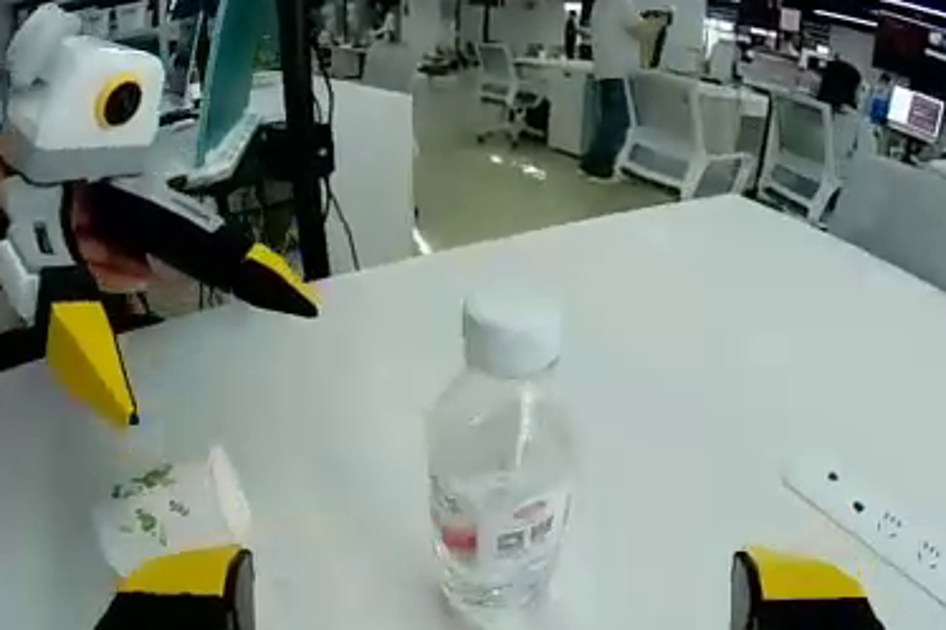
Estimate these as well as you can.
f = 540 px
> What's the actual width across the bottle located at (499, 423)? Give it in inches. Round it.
About 2 in, judging by the image.
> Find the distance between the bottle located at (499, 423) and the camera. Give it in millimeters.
It's about 176 mm away.
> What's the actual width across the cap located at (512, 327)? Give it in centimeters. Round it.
Roughly 3 cm.
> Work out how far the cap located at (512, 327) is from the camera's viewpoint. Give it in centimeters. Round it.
I'd estimate 16 cm.
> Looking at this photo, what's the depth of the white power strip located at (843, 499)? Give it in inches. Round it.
Maybe 12 in.
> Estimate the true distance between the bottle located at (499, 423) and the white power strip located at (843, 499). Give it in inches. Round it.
Roughly 12 in in a straight line.
